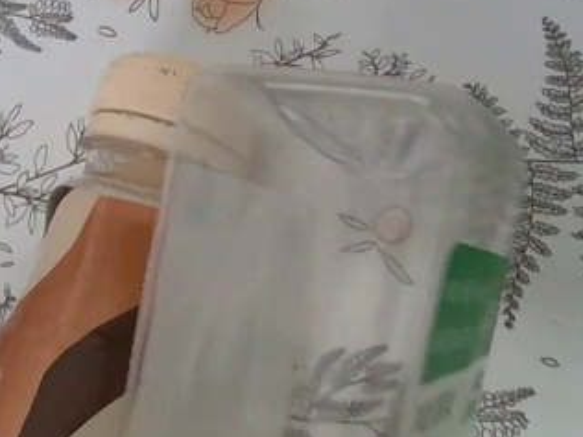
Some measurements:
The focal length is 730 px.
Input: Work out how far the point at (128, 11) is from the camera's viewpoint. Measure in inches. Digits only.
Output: 6.9
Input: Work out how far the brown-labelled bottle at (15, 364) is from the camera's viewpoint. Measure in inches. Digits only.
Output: 4.9
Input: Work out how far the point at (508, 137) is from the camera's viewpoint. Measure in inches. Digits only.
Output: 5.7
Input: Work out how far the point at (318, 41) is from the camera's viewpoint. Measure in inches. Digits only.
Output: 6.3
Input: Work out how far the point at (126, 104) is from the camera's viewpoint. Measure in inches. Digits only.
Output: 5.5
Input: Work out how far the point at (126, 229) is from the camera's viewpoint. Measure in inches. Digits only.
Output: 5.1
